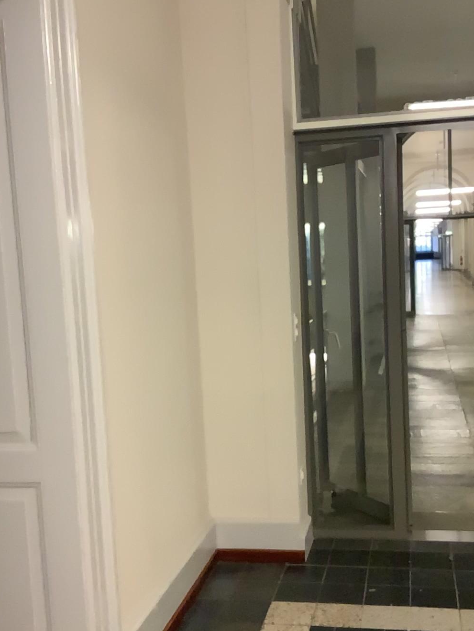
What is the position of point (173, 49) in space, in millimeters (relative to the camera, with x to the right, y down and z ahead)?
(-301, -1279, 3743)

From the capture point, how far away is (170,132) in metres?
3.66

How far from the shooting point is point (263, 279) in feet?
12.3

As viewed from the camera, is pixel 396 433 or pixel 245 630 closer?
pixel 245 630

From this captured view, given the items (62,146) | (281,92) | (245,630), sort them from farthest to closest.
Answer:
1. (281,92)
2. (245,630)
3. (62,146)

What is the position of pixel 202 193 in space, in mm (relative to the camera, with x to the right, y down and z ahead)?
(-165, -595, 3764)

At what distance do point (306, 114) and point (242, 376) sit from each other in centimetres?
141

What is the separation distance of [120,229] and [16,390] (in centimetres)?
75

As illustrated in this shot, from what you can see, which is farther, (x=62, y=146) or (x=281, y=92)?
(x=281, y=92)

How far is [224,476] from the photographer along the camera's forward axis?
388cm

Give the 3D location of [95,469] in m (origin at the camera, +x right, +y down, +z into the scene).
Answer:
(-0.45, 0.49, 2.46)

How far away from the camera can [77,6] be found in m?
2.55

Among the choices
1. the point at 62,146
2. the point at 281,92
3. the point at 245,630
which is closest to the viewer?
the point at 62,146

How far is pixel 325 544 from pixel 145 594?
1.36 metres

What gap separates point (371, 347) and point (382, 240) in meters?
0.56

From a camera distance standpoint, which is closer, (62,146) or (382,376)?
(62,146)

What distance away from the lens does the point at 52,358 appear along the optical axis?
7.89ft

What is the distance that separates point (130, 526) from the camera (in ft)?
9.19

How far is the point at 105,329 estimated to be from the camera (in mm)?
2705

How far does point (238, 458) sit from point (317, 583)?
730 millimetres

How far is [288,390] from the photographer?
3743 mm

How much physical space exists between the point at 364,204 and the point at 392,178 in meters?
0.19

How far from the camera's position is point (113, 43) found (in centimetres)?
289
